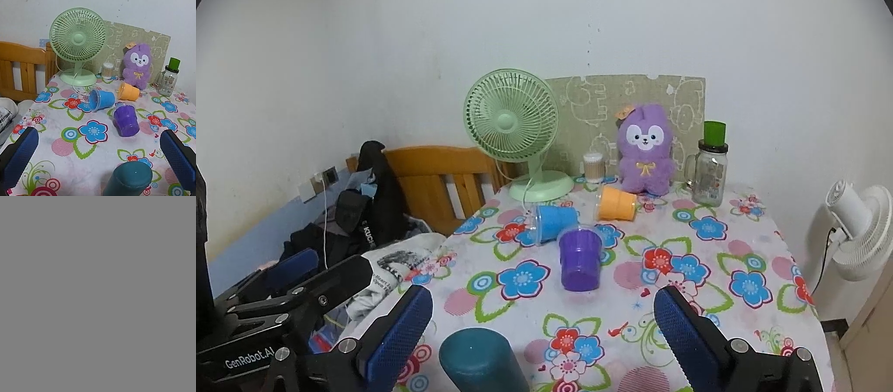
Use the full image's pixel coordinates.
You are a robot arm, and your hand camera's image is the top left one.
The teal cup at pixel (126, 184) has a depth from the camera of 0.169 meters.
The distance between the camera and the blue cup at pixel (100, 100) comes out to 0.470 meters.
Looking at the purple plush toy at pixel (136, 65) and the purple cup at pixel (126, 120), what sits nearer the lens is the purple cup.
Out of the cotton-swab pot at pixel (107, 70) and the green fan at pixel (78, 46), closest to the camera is the green fan.
